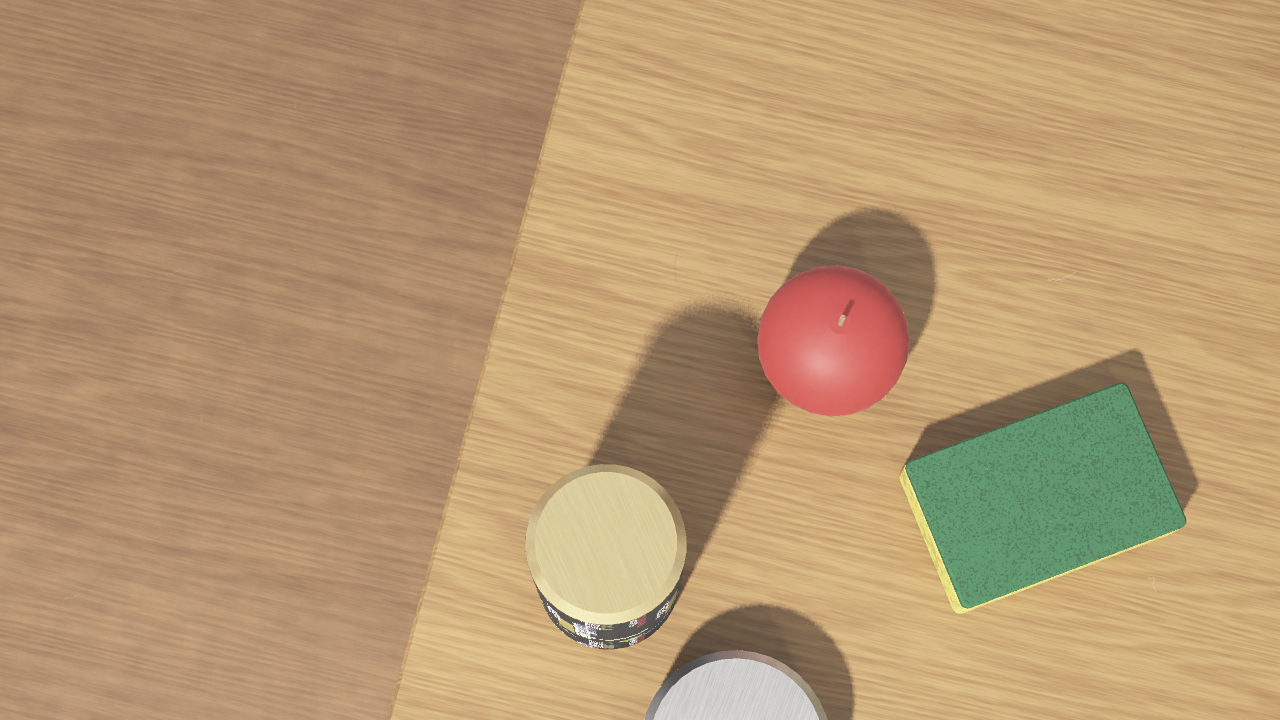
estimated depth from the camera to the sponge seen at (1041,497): 90.1 centimeters
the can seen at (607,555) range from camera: 80.0 centimeters
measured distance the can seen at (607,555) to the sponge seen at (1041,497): 22.2 centimeters
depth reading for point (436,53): 187.7 centimeters
